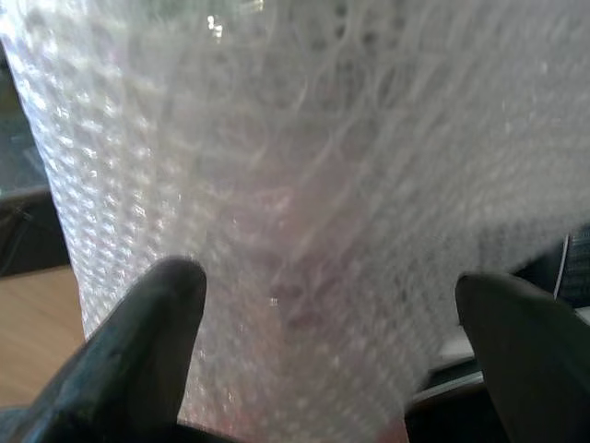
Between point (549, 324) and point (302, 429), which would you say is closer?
point (549, 324)

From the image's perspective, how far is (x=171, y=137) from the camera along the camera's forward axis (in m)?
0.09

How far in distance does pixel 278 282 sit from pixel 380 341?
4.9 cm

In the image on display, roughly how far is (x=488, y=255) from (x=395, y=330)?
6.2 cm

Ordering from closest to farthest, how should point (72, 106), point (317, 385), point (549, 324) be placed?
point (549, 324)
point (72, 106)
point (317, 385)

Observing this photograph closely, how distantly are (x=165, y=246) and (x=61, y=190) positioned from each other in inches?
1.38

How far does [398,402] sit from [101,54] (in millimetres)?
155

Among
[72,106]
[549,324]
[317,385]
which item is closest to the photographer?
[549,324]

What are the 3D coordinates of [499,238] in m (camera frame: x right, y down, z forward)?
(0.088, 0.008, 0.164)

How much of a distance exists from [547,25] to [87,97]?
0.399 ft

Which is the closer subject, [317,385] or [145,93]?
[145,93]

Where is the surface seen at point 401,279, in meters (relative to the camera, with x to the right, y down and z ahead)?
(0.034, 0.019, 0.124)

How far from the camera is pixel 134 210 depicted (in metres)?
0.11

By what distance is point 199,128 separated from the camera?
0.09m

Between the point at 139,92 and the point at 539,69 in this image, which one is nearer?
the point at 139,92

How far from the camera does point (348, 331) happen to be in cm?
12.5

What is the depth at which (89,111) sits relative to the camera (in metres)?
0.09

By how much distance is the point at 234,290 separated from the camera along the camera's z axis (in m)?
0.11

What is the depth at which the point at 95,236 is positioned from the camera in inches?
4.63

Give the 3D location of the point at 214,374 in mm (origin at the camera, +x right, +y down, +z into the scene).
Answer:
(-27, 50, 122)

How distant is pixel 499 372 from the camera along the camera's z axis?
0.08 m

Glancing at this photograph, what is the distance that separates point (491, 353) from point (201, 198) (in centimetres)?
8.0

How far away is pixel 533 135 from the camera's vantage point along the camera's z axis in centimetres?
13.6
